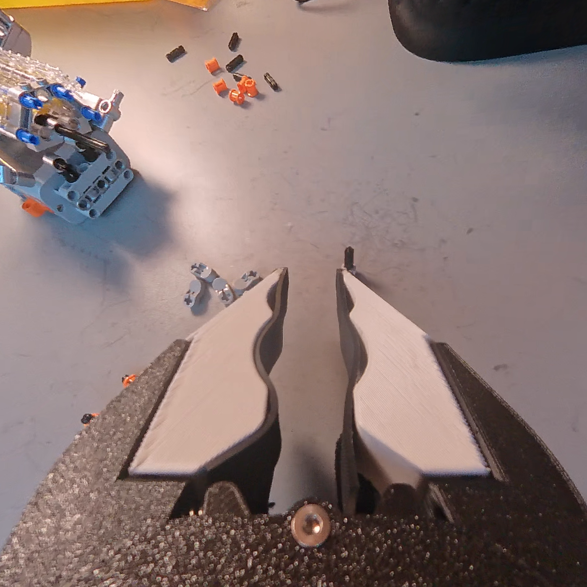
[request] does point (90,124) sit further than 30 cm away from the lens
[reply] no
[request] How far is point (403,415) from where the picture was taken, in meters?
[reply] 0.072 m from the camera.
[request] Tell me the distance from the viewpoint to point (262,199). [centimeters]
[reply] Close to 20.9 cm.
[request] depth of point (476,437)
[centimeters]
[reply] I'd say 6.6 cm.
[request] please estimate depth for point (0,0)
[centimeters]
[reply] Maybe 35.3 cm.
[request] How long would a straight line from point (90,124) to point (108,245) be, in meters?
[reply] Estimated: 0.067 m.
